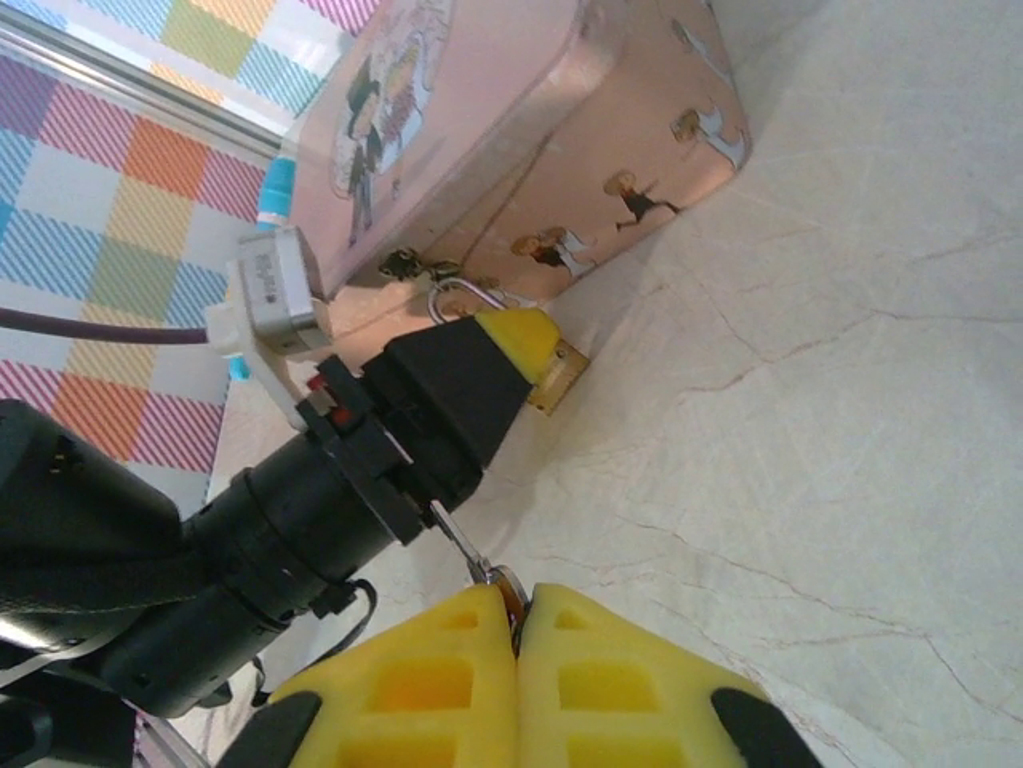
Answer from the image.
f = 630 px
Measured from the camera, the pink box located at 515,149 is 20.9 cm away.
